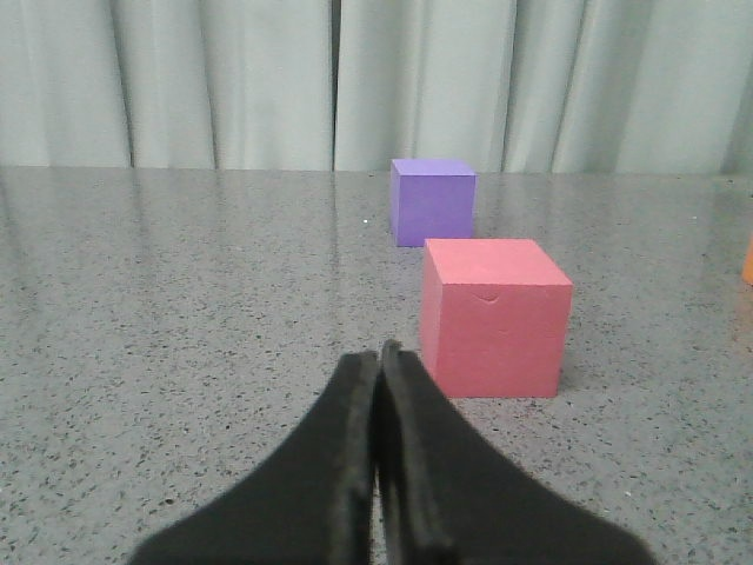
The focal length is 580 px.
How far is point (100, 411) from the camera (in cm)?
26.2
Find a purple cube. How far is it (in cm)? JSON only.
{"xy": [432, 194], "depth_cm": 45.7}
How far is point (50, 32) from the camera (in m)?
0.63
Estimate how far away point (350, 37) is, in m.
0.65
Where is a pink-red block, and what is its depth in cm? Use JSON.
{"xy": [495, 306], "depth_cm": 26.1}
